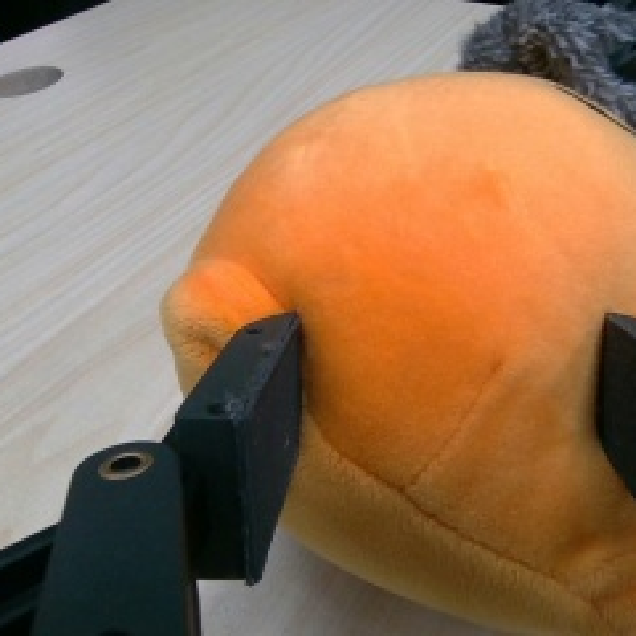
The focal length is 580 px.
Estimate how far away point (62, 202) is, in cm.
27.9
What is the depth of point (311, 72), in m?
0.371
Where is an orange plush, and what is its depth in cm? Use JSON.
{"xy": [462, 329], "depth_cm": 8.7}
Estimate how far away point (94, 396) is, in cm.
19.5
